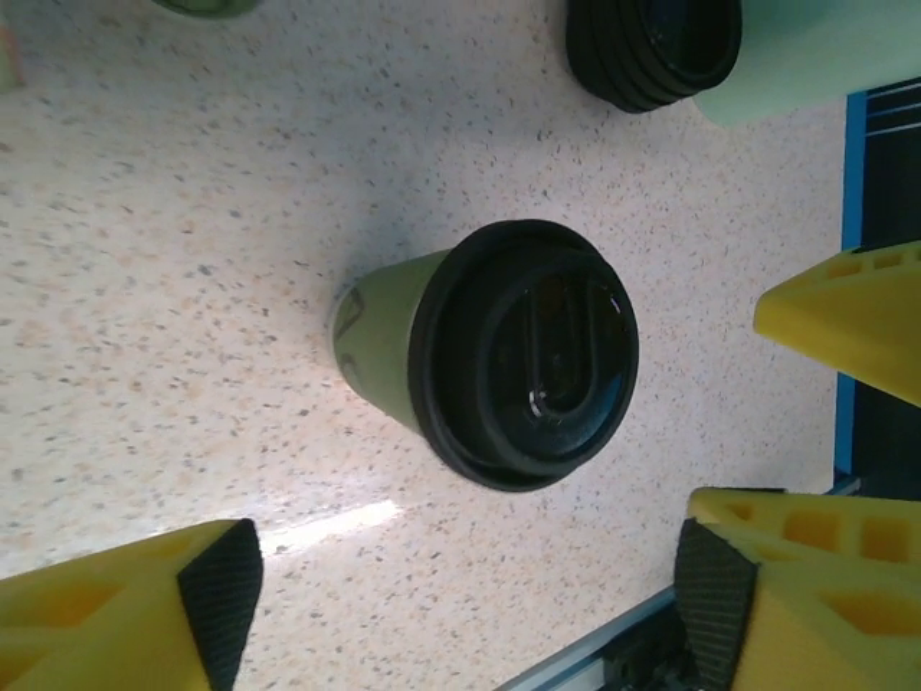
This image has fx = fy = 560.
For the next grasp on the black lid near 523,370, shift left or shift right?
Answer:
Right
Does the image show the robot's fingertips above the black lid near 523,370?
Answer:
No
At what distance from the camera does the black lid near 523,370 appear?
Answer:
0.166 meters
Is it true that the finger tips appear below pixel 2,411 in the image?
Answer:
Yes
